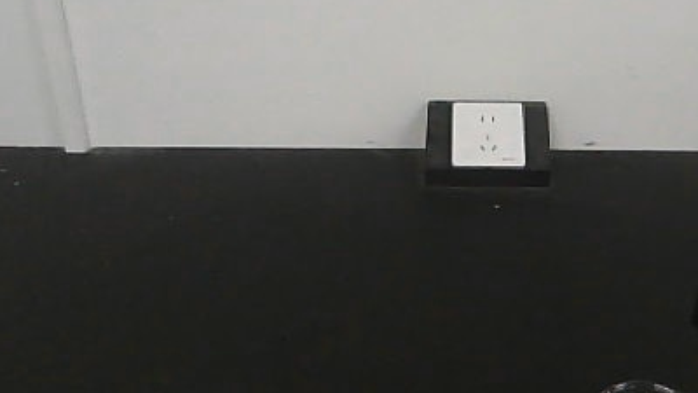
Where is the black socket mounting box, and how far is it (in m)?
(538, 172), 0.992 m
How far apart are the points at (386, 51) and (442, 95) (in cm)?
8.8
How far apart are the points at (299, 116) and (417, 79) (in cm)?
15.6
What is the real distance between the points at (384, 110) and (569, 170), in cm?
23.8
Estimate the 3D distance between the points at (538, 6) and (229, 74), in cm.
38.1
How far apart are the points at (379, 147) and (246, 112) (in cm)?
16.9
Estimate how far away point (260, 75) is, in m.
1.040
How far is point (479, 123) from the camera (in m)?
1.020
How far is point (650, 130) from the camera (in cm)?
106.4
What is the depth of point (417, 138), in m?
1.073
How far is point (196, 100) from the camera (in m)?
1.056
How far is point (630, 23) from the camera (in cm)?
101.0
